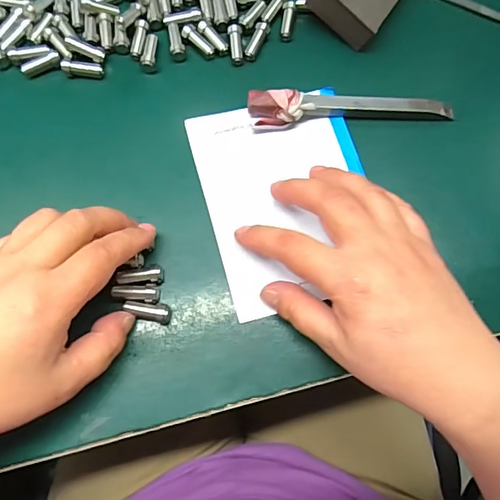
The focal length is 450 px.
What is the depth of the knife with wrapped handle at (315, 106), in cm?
30.4
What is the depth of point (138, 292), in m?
0.264
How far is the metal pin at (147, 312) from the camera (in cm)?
26.5
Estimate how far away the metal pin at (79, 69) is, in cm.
31.2
